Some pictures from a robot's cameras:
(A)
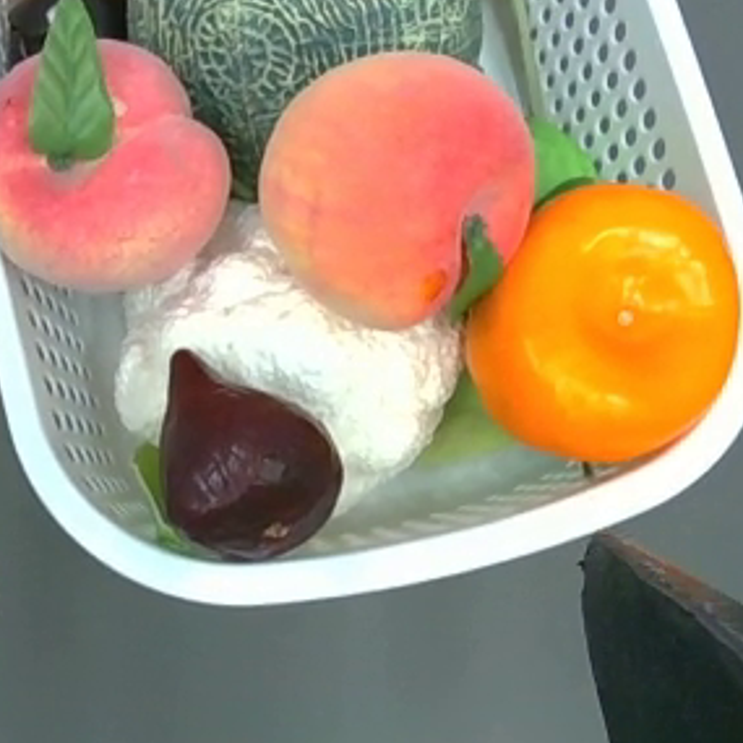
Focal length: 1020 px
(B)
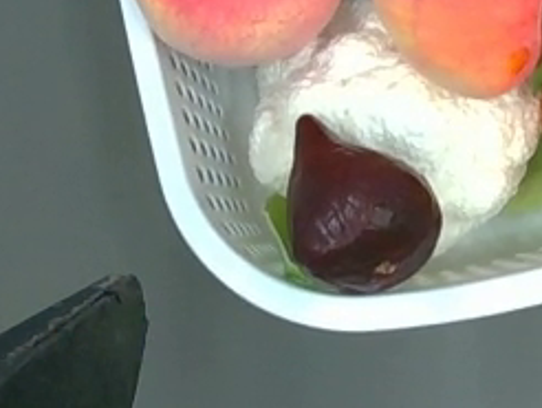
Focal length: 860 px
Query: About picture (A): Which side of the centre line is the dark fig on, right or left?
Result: left
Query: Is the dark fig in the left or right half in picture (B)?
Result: right
